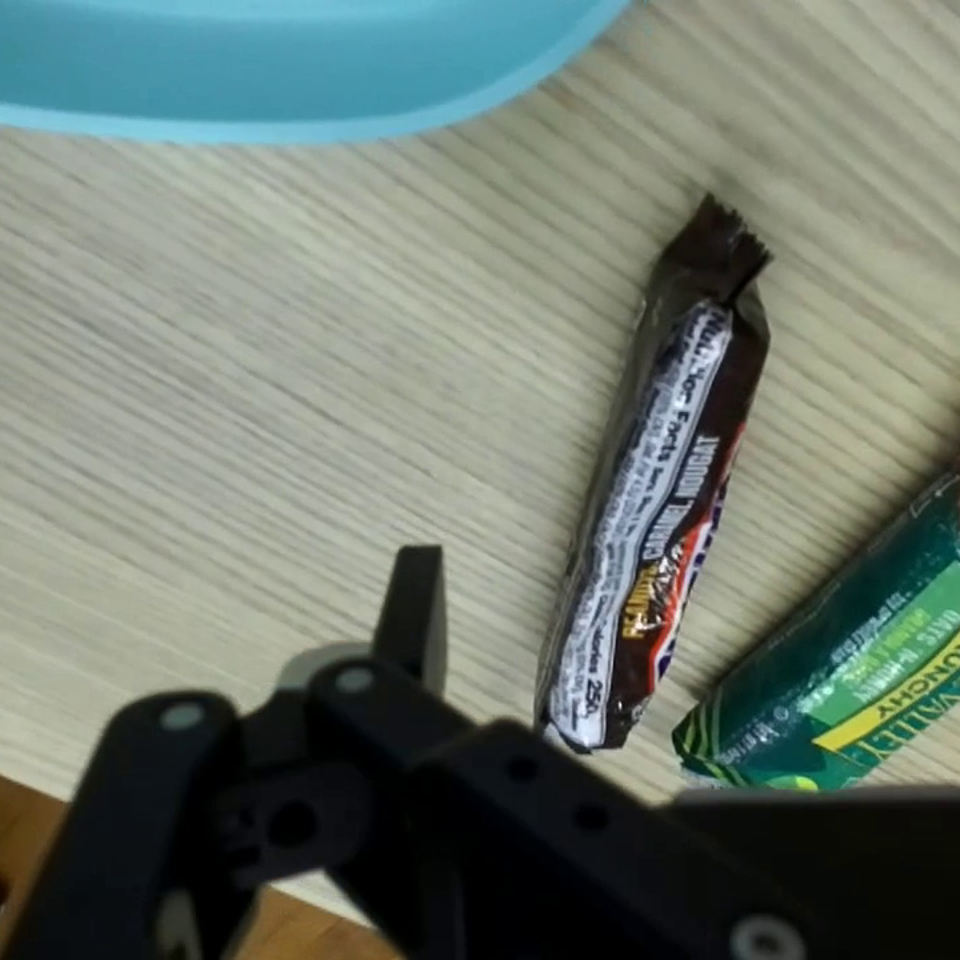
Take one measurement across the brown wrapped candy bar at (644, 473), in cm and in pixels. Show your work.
Actual size ≈ 2.9 cm
Opposite edges: (598, 460), (726, 498)
Size in the image = √((726 - 598)² + (498 - 460)²) = 134 px
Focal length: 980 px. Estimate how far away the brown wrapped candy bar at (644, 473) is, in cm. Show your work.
Distance from the camera = focal length × actual size / size in the image = 980 × 2.9 / 134 = 21.2 cm
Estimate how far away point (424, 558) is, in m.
0.151
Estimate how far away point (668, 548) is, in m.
0.214
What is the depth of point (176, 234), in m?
0.206
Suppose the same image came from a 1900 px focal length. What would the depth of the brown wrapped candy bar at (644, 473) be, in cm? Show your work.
Distance from the camera = focal length × actual size / size in the image = 1900 × 2.9 / 134 = 41.1 cm
